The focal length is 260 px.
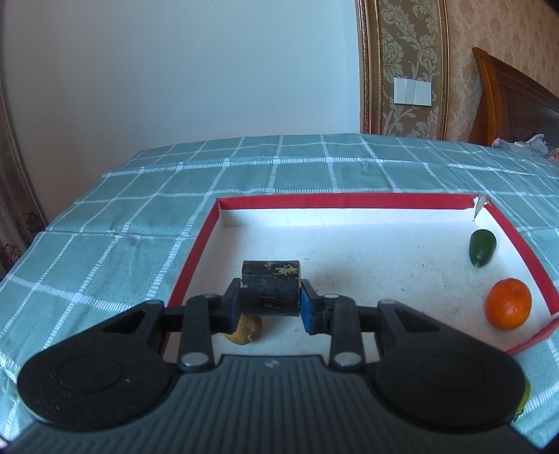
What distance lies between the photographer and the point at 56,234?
11.85 inches

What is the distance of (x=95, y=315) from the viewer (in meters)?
0.187

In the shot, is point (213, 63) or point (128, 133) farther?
point (128, 133)

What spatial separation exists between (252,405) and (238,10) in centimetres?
83.1

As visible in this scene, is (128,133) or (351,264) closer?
(351,264)

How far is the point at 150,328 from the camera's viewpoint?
0.236ft

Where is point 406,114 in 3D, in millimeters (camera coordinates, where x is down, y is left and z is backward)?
(-366, -458, -747)

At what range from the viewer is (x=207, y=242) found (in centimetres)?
23.0

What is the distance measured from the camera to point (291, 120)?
76.0 cm

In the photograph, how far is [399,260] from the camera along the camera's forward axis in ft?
0.713

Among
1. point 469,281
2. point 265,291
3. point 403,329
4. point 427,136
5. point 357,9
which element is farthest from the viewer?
point 427,136

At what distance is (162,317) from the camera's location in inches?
3.30

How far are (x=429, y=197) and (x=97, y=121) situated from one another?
0.883 metres

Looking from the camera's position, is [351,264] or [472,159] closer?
[351,264]

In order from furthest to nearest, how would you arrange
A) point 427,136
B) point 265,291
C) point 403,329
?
1. point 427,136
2. point 265,291
3. point 403,329

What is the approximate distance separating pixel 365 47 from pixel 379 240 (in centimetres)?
66.5

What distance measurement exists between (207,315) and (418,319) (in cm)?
7.4

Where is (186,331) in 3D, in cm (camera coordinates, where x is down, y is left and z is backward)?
(3.4, 2.6, -7.2)

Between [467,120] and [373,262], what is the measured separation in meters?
1.114

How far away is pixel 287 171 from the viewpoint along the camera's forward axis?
405 millimetres

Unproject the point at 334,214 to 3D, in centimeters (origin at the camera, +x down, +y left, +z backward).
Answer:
(-0.7, -6.5, -26.6)

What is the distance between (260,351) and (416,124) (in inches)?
36.02

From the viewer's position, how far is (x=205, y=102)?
697mm
